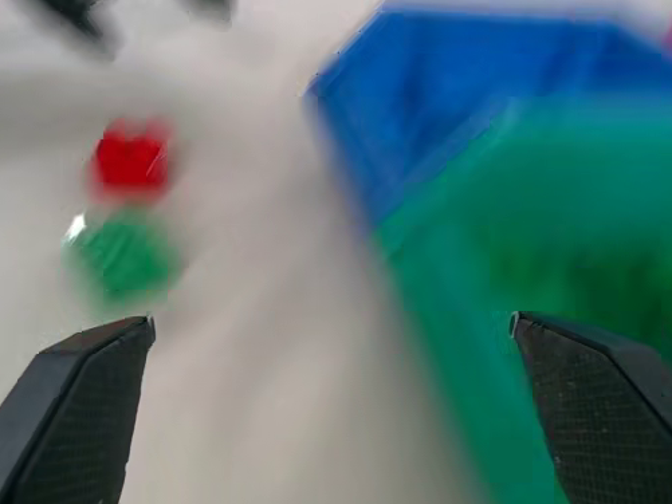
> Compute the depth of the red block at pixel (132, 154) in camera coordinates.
24 centimetres.
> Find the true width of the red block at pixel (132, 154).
3 centimetres.
